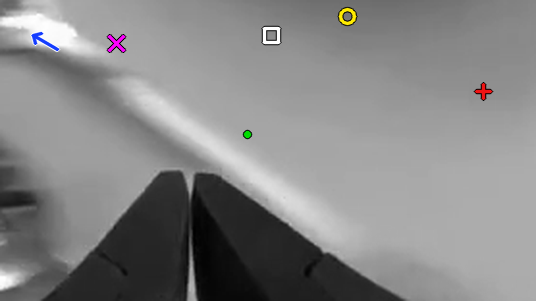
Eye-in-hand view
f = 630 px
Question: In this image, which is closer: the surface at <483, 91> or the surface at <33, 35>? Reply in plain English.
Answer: Looks like the surface at <33, 35>.

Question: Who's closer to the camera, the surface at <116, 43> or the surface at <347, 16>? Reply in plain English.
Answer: The closer one is the surface at <116, 43>.

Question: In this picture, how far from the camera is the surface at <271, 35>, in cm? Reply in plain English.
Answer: Its depth is about 16.8cm.

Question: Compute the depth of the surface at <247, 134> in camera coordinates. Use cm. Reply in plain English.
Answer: 15.9cm or so.

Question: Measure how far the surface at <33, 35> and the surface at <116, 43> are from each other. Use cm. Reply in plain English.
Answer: Straight line: 2.0cm.

